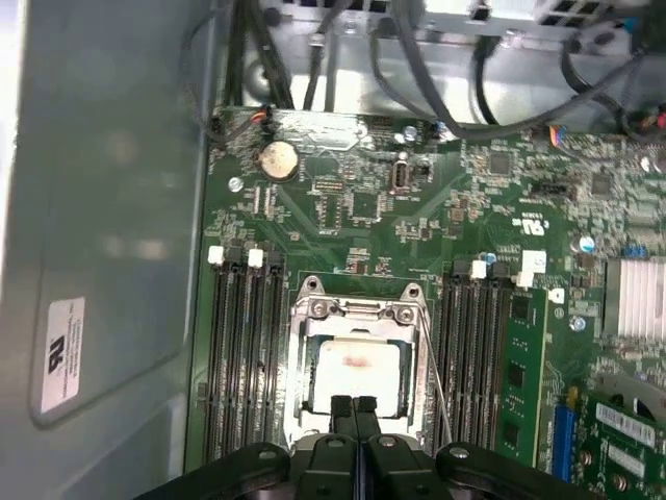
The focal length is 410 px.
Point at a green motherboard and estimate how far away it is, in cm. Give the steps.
Location: (486, 249)
Edge pixels: (198, 288), (625, 310)
Size in pixels = √((625 − 198)² + (310 − 288)²) = 428 px
Real size ≈ 23.0 cm
Distance = focal length × real size ÷ size in pixels = 410 × 23.0 ÷ 428 = 22.0 cm
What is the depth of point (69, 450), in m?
0.12
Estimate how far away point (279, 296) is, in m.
0.22
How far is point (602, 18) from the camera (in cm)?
22.3
